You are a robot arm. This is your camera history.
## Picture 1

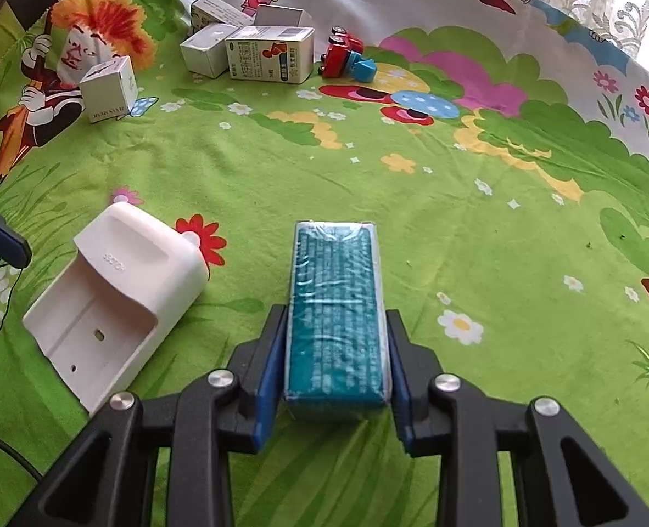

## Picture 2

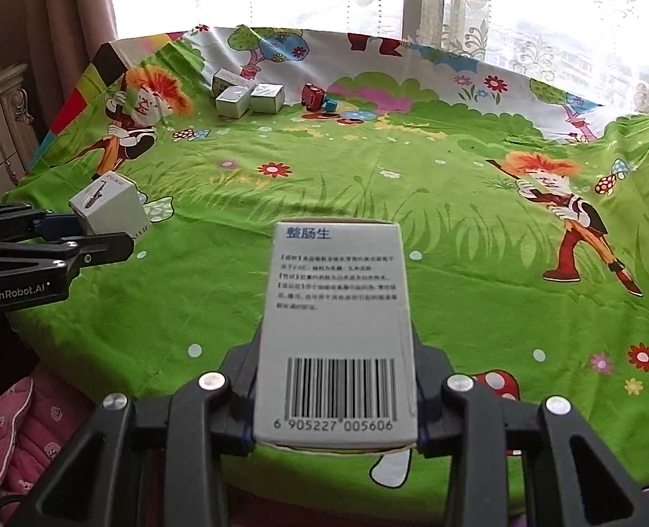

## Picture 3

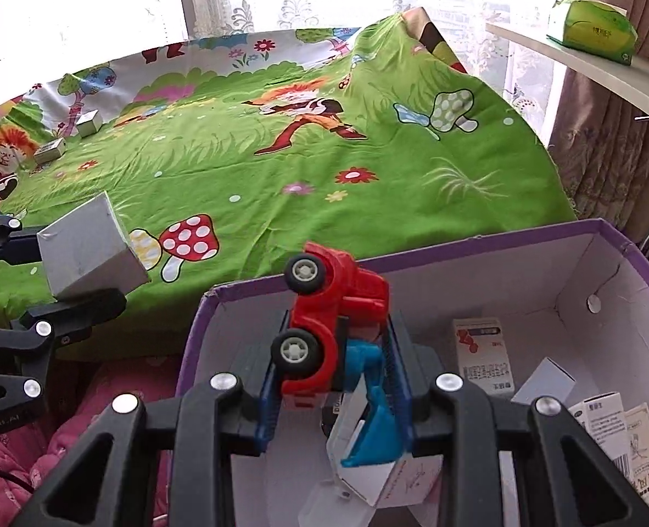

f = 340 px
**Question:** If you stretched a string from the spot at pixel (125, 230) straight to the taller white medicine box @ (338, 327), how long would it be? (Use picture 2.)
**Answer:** 17.2cm.

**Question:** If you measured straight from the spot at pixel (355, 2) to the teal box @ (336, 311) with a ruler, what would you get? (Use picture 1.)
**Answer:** 33.9cm.

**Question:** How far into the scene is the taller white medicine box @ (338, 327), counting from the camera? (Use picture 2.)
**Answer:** 8.7cm.

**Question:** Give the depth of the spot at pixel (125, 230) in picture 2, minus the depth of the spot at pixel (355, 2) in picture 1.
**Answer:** -8.7cm.

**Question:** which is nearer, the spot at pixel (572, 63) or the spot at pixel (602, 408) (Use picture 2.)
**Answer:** The spot at pixel (602, 408).

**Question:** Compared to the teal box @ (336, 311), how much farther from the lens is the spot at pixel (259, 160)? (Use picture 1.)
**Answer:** 8.7cm.

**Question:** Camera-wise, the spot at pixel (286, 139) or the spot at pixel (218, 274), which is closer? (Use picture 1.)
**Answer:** The spot at pixel (218, 274).

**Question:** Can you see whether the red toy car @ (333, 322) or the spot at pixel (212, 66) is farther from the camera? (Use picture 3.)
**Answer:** The spot at pixel (212, 66).

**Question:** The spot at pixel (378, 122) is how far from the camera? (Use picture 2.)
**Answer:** 46.2cm.

